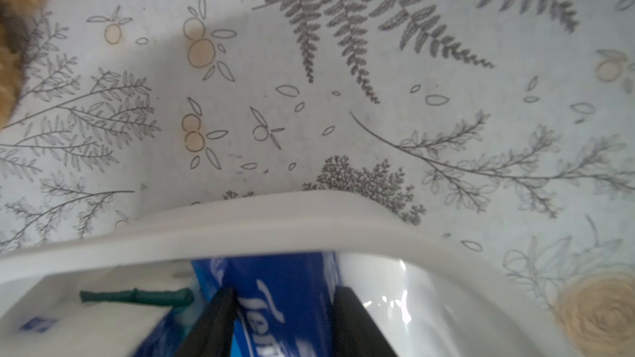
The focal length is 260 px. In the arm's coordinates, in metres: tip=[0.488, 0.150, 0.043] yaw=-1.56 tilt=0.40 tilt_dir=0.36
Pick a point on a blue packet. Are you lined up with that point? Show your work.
Blue packet: at (290, 274)
Spot straight below the gripper: (285, 301)
Gap right in the picture ~ 0.003 m
Gap up in the picture ~ 0.019 m
Picture right, in the arm's axes = (cos(yaw), sin(yaw)) = (cos(-1.56), sin(-1.56)) = (0.011, -1.000)
Picture up, in the arm's axes = (-sin(yaw), cos(yaw)) = (1.000, 0.011)
Move = gap right * picture right + gap up * picture up = 0.003 * (0.011, -1.000) + 0.019 * (1.000, 0.011) = (0.019, -0.003) m
Target = tip + move = (0.488, 0.150) + (0.019, -0.003) = (0.507, 0.147) m
Length of the move = sqrt(0.019**2 + (-0.003)**2) = 0.019 m
Lined up (within 0.02 m)? 0.019 < 0.02, so yes
